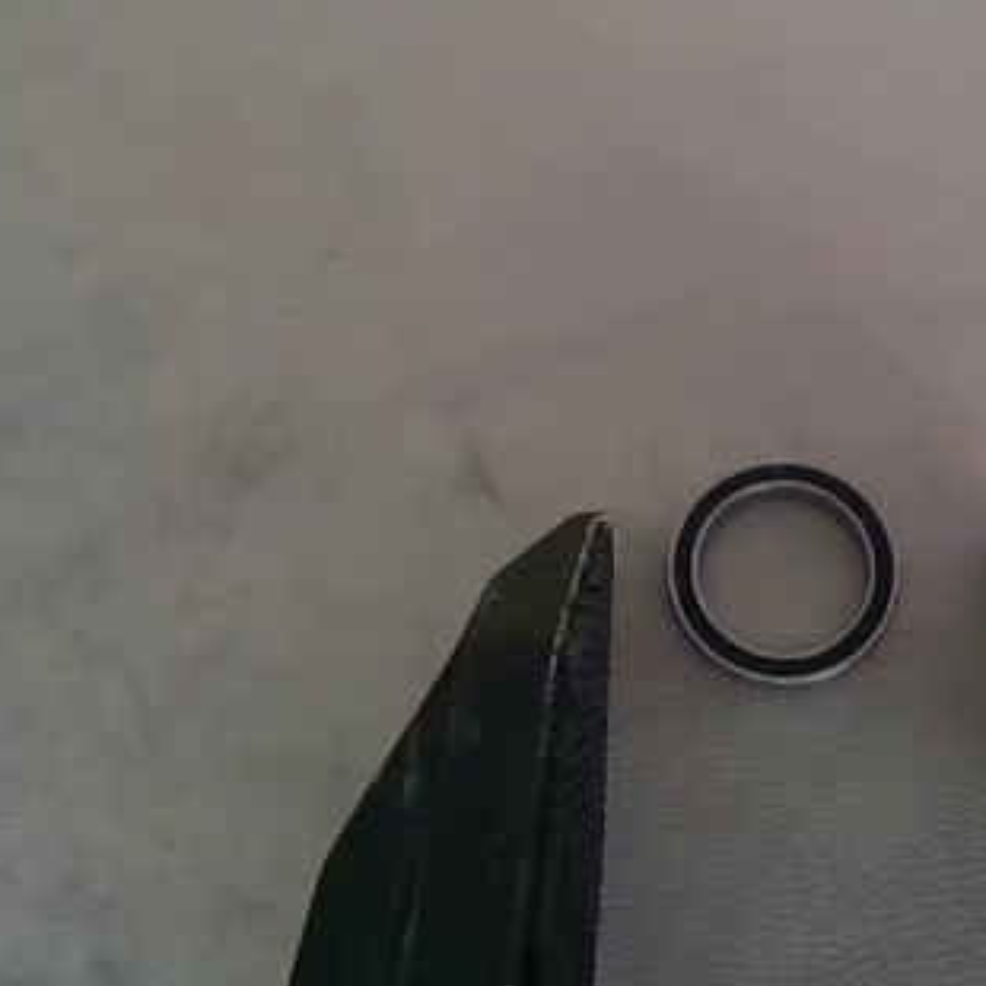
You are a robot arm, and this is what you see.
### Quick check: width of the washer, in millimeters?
approximately 19 millimetres

